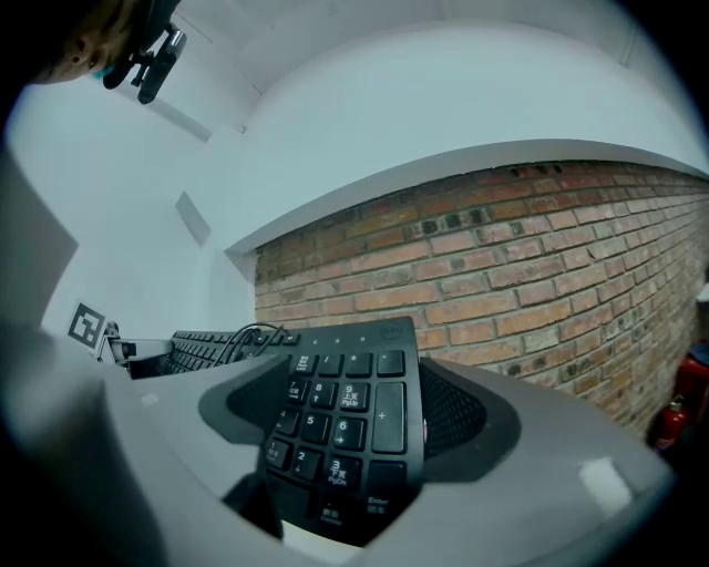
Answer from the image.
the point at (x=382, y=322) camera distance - 4.0 inches
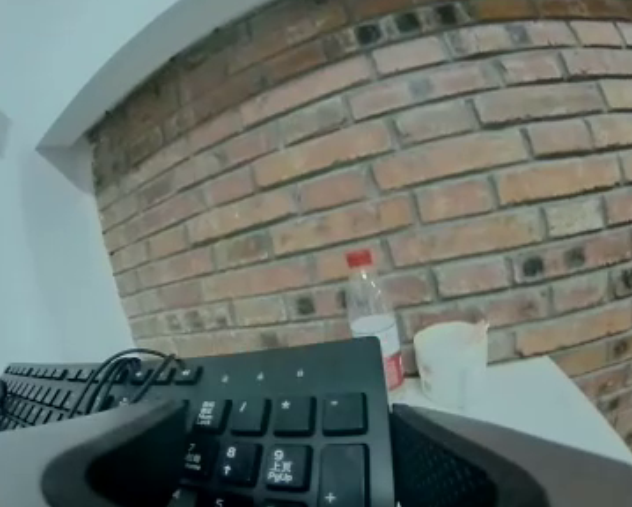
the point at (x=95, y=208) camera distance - 22.4 inches
